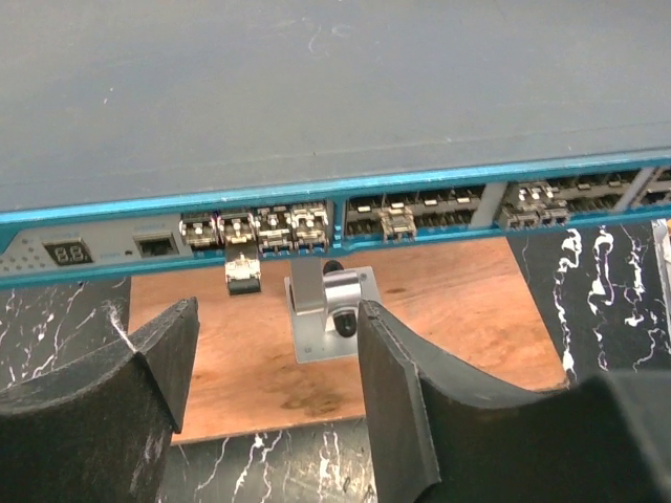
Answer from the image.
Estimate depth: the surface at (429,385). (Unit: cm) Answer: 8 cm
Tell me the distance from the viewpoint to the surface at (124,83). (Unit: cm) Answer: 22 cm
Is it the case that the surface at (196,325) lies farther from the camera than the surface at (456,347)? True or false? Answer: false
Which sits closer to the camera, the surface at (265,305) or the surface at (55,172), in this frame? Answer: the surface at (55,172)
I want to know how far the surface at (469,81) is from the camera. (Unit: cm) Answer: 22 cm
